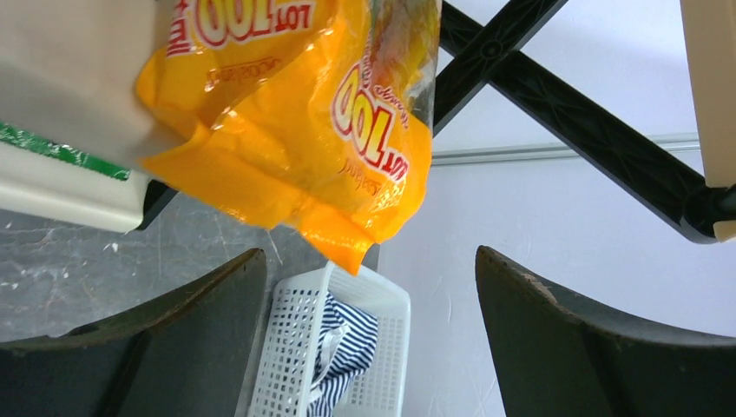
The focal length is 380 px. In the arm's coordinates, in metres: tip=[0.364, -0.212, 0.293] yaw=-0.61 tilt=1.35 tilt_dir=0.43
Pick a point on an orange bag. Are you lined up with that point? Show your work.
Orange bag: pixel (295, 113)
Spot straight below the gripper: (2, 258)
Offset right in the picture: about -0.042 m (measured parallel to the ground, though from here the point appears right of the landing spot)
Offset up in the picture: about 0.045 m
Picture right, in the arm's axes = (cos(yaw), sin(yaw)) = (cos(-0.61), sin(-0.61)) = (0.820, -0.573)
Picture up, in the arm's axes = (-sin(yaw), cos(yaw)) = (0.573, 0.820)
Move = offset right * picture right + offset up * picture up = -0.042 * (0.820, -0.573) + 0.045 * (0.573, 0.820) = (-0.009, 0.061) m
Goal = tip + move = (0.364, -0.212) + (-0.009, 0.061) = (0.355, -0.151) m
Distance to move = sqrt((-0.009)^2 + 0.061^2) = 0.062 m
Lined up (within 0.02 m)? 0.062 >= 0.02, so no
